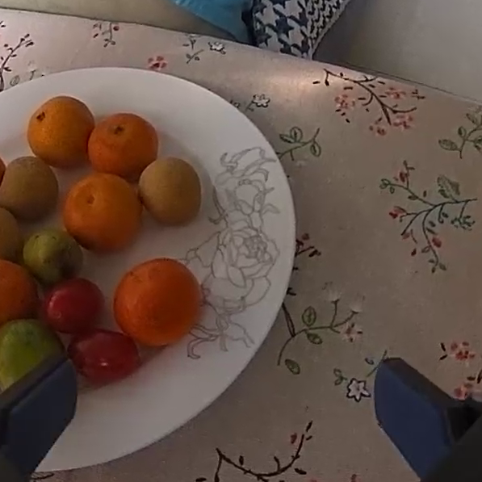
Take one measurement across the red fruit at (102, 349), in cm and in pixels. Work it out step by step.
Actual size ≈ 2.0 cm
Edge pixels: (95, 329), (114, 381)
Size in pixels = √((114 − 95)² + (381 − 329)²) = 55 px
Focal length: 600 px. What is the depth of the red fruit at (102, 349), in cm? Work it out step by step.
Distance from the camera = focal length × actual size ÷ size in pixels = 600 × 2.0 ÷ 55 = 21.8 cm
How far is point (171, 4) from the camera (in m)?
0.33
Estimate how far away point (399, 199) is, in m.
0.27
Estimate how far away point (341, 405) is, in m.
0.22
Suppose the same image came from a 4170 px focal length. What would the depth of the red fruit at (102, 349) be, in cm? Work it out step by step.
Distance from the camera = focal length × actual size ÷ size in pixels = 4170 × 2.0 ÷ 55 = 151.6 cm
